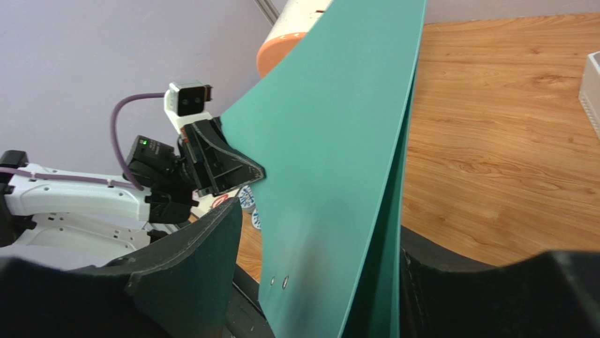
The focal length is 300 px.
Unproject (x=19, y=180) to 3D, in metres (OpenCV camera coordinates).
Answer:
(-0.390, 0.018, 0.422)

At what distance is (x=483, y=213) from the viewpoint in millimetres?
450

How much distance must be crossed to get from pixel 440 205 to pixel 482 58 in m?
0.320

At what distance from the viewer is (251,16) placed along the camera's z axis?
97.0cm

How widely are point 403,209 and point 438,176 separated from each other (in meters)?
0.082

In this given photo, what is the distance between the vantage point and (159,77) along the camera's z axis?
2.767 feet

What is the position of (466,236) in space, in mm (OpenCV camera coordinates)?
(253, 102, 447)

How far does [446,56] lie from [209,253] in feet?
2.276

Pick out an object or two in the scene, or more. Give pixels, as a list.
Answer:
- folder (338, 162)

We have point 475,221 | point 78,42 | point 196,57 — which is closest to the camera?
point 475,221

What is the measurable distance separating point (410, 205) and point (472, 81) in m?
0.274

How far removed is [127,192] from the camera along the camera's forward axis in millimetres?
463

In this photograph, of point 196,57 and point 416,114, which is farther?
point 196,57

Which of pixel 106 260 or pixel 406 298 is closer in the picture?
pixel 406 298

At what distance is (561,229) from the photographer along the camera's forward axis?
15.40 inches

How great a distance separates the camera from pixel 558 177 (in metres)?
0.421

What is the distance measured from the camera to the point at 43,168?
0.448 m

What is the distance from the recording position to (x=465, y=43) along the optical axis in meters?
0.625
